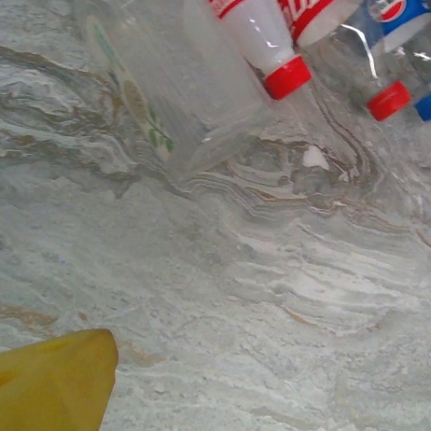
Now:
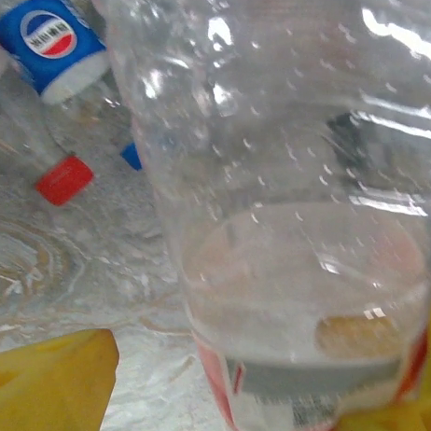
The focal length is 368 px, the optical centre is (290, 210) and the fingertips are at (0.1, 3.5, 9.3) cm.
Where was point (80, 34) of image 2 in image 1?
[409, 0]
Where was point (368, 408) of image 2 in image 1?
out of view
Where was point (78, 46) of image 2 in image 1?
[405, 11]
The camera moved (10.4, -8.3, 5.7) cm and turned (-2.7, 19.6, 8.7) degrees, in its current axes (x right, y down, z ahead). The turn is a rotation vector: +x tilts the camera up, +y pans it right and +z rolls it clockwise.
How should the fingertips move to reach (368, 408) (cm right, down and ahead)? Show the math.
In image 1: out of view, so can't triangulate
Estimated depth ≈ 10.3 cm
Right of the camera = (x − centre x) × depth ÷ focal length = (368 − 290) × 10.3 ÷ 368 = 2.2 cm
Down from the camera = (y − centre y) × depth ÷ focal length = (408 − 210) × 10.3 ÷ 368 = 5.5 cm
Offset = (right, down, depth) − fingertips = (2.2, 5.5, 10.3) − (0.1, 3.5, 9.3) = (2.1, 2.0, 1.0) cm
Would the fingertips close on that exact spot? no
